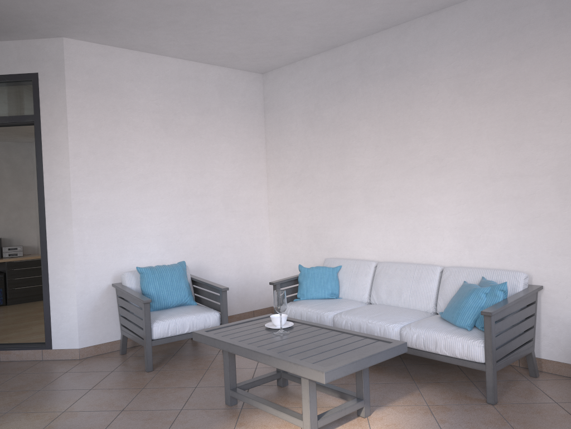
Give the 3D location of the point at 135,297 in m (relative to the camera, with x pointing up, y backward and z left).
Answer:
(-0.69, -4.14, 1.26)

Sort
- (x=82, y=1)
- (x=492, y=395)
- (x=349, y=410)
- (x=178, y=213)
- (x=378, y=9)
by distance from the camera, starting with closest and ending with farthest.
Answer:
(x=349, y=410) < (x=492, y=395) < (x=82, y=1) < (x=378, y=9) < (x=178, y=213)

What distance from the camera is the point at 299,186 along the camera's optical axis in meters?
5.55

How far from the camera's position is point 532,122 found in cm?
365

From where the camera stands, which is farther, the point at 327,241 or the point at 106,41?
the point at 327,241

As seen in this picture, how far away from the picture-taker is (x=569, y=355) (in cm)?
353

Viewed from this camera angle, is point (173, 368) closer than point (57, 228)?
Yes

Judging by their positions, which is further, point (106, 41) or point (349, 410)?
point (106, 41)

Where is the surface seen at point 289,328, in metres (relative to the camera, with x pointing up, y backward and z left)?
(-0.78, -3.42, -0.03)

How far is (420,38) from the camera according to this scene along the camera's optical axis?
14.2ft

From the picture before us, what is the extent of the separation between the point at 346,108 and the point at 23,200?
6.36 meters

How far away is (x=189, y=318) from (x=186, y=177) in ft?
5.29

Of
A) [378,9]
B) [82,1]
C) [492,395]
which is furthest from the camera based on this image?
[378,9]

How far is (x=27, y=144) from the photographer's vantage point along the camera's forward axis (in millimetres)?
8649

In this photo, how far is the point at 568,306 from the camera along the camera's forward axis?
3.52m

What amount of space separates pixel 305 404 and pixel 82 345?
104 inches

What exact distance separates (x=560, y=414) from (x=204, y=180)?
3837mm

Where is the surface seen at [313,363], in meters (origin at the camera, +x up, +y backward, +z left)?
(-0.79, -2.65, -0.15)

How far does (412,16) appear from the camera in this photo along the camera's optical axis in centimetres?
428

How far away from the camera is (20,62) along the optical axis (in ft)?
14.6

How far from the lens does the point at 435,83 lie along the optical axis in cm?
423

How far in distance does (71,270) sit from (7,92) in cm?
172

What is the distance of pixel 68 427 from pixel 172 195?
8.42ft
